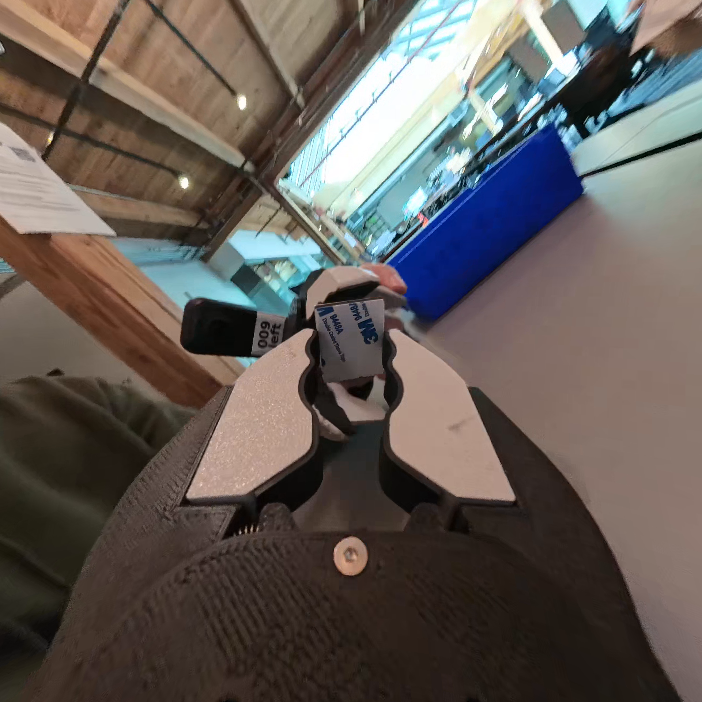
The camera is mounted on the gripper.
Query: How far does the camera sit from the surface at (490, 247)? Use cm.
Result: 41 cm
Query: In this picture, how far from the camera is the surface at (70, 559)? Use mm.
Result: 264 mm
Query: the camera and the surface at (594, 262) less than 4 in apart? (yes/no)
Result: No
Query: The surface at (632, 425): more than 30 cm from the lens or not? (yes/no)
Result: No
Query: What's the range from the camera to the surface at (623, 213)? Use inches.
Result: 11 in
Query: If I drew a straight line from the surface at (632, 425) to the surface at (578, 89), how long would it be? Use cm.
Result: 363 cm
